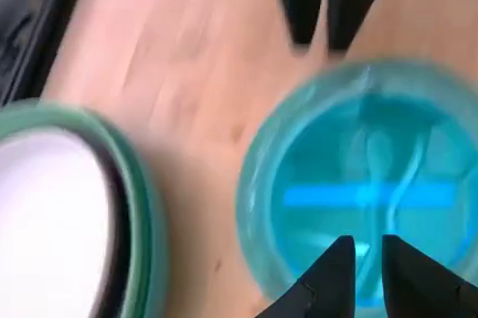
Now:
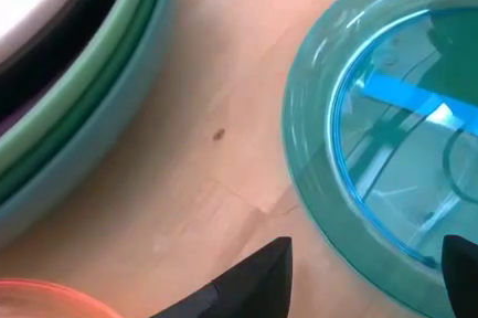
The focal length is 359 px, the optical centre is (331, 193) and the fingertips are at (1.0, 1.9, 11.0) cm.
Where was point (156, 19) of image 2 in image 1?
[154, 227]
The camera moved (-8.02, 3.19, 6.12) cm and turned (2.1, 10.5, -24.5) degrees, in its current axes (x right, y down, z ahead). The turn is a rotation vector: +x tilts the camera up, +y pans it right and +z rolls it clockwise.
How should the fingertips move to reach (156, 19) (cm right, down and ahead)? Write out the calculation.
Match in image 1: (154, 227)
Lens distortion: small
Without the rotation = (154, 227) rotated by (-2.1, -10.5, 24.5) degrees = (64, 144)
Disparity in y = 144 - 19 = 125 px
Pixels from centre = 144 - 193 = -49 px
Depth = (focal length × move down - pixels from centre × move ahead) / disparity = (359 × 3.19 - (-49) × 6.12) / 125 = (1145.21 - (-299.88)) / 125 = 1445.09 / 125 = 11.6 cm
Right of the camera ≈ -5.8 cm
Down from the camera ≈ -5.7 cm
Offset = (right, down, depth) - fingertips = (-5.8, -5.7, 11.6) - (1.0, 1.9, 11.0) = (-6.8, -7.6, 0.6) cm
If I closed now, would that point be between the fingertips? no
